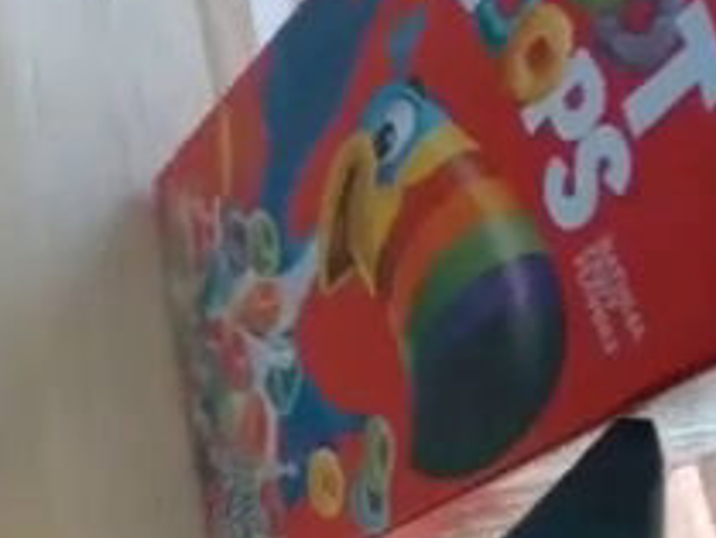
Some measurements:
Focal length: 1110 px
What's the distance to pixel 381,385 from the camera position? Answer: The depth is 0.133m.
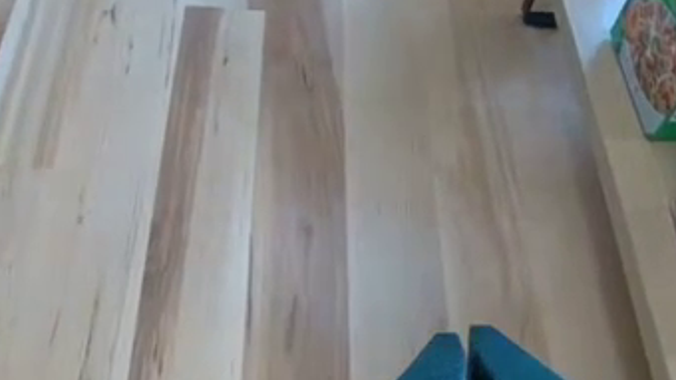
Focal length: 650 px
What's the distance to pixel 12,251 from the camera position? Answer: The depth is 0.289m.
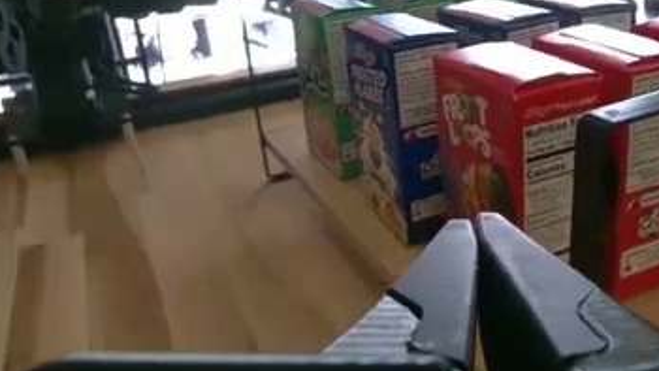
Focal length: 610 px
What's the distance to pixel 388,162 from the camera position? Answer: The depth is 0.349m.
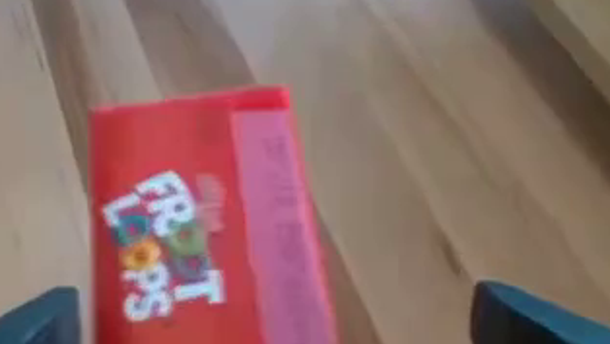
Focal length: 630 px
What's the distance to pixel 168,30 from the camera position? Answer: The depth is 0.305m.
